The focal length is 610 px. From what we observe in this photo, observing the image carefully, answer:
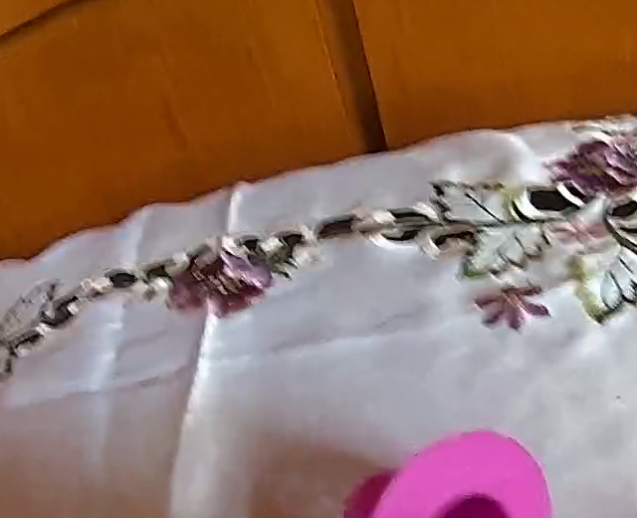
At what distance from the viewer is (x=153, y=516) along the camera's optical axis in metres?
0.189

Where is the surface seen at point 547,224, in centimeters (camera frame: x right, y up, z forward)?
(10.7, 1.9, 27.5)

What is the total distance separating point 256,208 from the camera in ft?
1.204

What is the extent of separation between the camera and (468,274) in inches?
10.16

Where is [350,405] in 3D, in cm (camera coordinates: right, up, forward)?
(1.1, -5.2, 21.2)

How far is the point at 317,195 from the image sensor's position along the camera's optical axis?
363 mm

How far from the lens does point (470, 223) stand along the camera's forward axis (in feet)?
0.957

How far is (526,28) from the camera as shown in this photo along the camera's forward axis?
1.293 feet

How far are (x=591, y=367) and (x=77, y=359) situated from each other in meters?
0.233

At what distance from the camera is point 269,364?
0.244m

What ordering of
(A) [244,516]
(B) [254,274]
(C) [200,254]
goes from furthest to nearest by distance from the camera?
(C) [200,254] → (B) [254,274] → (A) [244,516]

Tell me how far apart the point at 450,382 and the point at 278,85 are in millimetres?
286

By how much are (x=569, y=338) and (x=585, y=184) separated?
0.119 metres

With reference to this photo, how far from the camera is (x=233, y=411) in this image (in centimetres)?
22.4

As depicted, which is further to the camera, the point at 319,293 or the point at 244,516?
the point at 319,293

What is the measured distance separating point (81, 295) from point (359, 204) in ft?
0.552

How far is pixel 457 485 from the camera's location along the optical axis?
11.9cm

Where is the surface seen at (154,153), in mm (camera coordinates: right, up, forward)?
(-126, 84, 456)

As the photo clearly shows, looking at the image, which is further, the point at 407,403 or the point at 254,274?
the point at 254,274

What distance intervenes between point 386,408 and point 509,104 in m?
0.298

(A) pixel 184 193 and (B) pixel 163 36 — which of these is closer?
(B) pixel 163 36

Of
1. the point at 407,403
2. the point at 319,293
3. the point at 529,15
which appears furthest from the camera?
the point at 529,15
